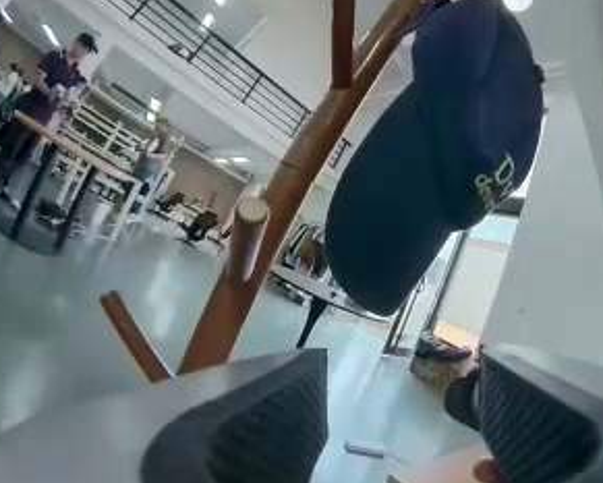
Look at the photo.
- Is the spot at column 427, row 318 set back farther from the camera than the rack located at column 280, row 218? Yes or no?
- Yes
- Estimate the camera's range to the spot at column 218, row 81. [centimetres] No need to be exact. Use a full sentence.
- From where the picture was taken, the spot at column 218, row 81 is about 538 centimetres away.
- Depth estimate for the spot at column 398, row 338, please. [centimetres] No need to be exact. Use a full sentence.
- The spot at column 398, row 338 sits 446 centimetres from the camera.
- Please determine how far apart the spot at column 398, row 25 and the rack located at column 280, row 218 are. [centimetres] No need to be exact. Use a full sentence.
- A straight line from the spot at column 398, row 25 to the rack located at column 280, row 218 would be 21 centimetres long.
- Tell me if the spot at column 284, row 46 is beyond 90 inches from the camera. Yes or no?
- Yes
